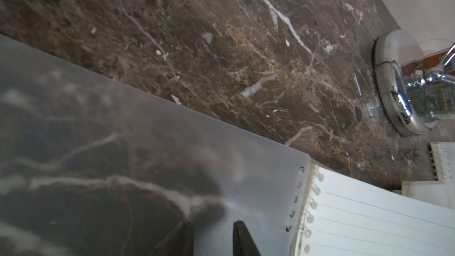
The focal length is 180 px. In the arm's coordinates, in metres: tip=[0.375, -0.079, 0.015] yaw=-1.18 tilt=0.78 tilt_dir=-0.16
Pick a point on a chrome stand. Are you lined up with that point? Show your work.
Chrome stand: pixel (388, 82)
Going straight down, the gripper lands at: (204, 226)
Error right in the image: about 0.250 m
Error up in the image: about 0.129 m
Image right, in the arm's axes = (cos(yaw), sin(yaw)) = (cos(-1.18), sin(-1.18)) = (0.381, -0.925)
Image up, in the arm's axes = (-sin(yaw), cos(yaw)) = (0.925, 0.381)
Move = error right * image right + error up * image up = 0.250 * (0.381, -0.925) + 0.129 * (0.925, 0.381) = (0.215, -0.182) m
Goal = tip + move = (0.375, -0.079) + (0.215, -0.182) = (0.590, -0.261) m
Distance to move = sqrt(0.215^2 + (-0.182)^2) = 0.282 m
Lined up (within 0.02 m)? 0.282 >= 0.02, so no
